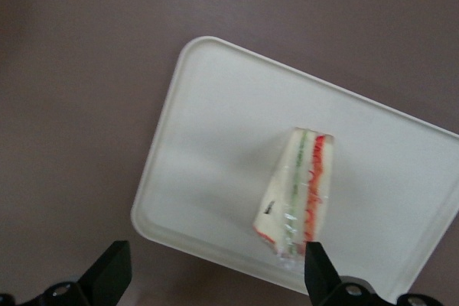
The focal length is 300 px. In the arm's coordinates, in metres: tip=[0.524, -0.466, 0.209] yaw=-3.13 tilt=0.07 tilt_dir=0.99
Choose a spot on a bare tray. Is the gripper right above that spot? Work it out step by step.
Bare tray: at (216, 154)
Spot straight below the gripper: (237, 155)
Error right in the picture ≈ -0.026 m
Error up in the picture ≈ 0.001 m
Picture right, in the arm's axes = (cos(yaw), sin(yaw)) = (cos(-3.13), sin(-3.13)) = (-1.000, -0.012)
Picture up, in the arm's axes = (-sin(yaw), cos(yaw)) = (0.012, -1.000)
Move = error right × picture right + error up × picture up = -0.026 × (-1.000, -0.012) + 0.001 × (0.012, -1.000) = (0.026, -0.001) m
Goal = tip + move = (0.524, -0.466) + (0.026, -0.001) = (0.550, -0.467) m
Distance to move = √(0.026² + (-0.001)²) = 0.026 m
Lined up (within 0.02 m)? 0.026 ≥ 0.02, so no
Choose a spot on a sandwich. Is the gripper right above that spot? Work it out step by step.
Sandwich: at (297, 192)
Spot straight below the gripper: (237, 155)
Error right in the picture ≈ 0.066 m
Error up in the picture ≈ -0.028 m
Picture right, in the arm's axes = (cos(yaw), sin(yaw)) = (cos(-3.13), sin(-3.13)) = (-1.000, -0.012)
Picture up, in the arm's axes = (-sin(yaw), cos(yaw)) = (0.012, -1.000)
Move = error right × picture right + error up × picture up = 0.066 × (-1.000, -0.012) + (-0.028) × (0.012, -1.000) = (-0.066, 0.027) m
Goal = tip + move = (0.524, -0.466) + (-0.066, 0.027) = (0.458, -0.439) m
Distance to move = √((-0.066)² + 0.027²) = 0.071 m
Lined up (within 0.02 m)? 0.071 ≥ 0.02, so no
